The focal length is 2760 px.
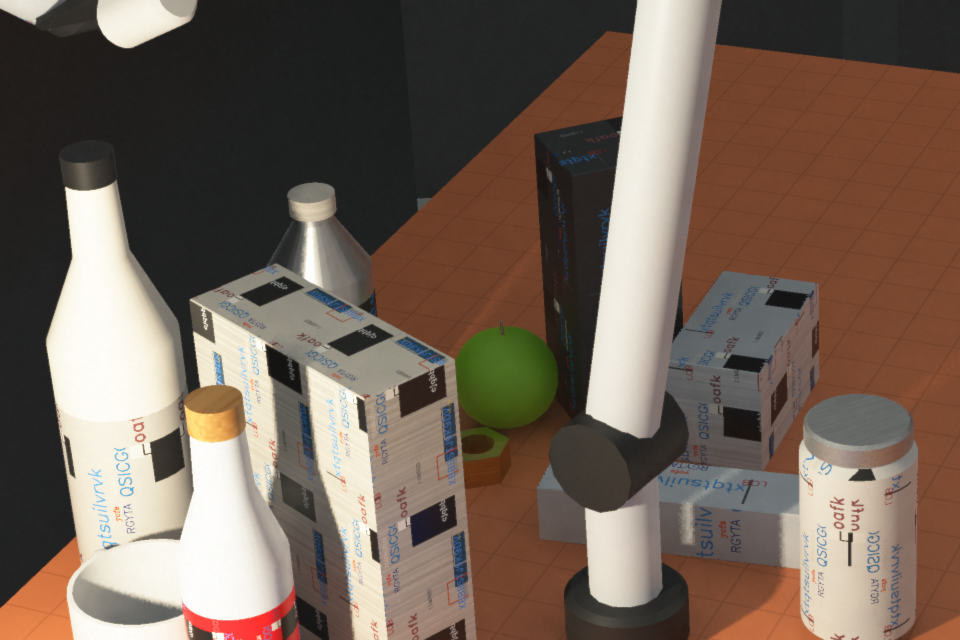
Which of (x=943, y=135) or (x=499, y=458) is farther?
(x=943, y=135)

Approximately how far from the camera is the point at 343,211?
2462mm

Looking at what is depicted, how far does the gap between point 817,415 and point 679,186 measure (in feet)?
0.626

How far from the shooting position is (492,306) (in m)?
1.972

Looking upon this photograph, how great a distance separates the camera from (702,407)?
5.723 ft

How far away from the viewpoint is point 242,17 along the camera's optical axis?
7.366ft

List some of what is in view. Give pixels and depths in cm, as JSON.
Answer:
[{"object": "jar", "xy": [858, 519], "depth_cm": 153.0}, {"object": "nut", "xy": [484, 457], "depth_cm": 175.1}]

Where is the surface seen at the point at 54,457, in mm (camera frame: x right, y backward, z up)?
(-323, -2090, -104)

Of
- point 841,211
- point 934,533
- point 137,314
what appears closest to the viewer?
point 137,314

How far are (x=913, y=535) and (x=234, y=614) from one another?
39.2 centimetres

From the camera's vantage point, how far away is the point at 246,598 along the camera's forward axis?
1436 mm

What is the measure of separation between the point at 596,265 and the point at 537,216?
13.90 inches

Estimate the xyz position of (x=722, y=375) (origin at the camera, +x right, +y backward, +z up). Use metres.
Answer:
(0.152, -1.727, -0.035)

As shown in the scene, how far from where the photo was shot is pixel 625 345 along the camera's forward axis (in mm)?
1479

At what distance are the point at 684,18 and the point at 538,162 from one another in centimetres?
41.5

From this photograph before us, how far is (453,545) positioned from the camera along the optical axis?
1.495 m

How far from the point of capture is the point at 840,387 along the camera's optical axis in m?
1.840

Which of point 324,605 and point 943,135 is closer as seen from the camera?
point 324,605
